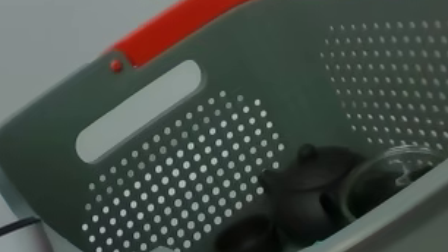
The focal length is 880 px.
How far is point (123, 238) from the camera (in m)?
0.609
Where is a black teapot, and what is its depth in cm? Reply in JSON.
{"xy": [303, 189], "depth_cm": 58.7}
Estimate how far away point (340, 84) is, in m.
0.596
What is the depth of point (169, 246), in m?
0.619
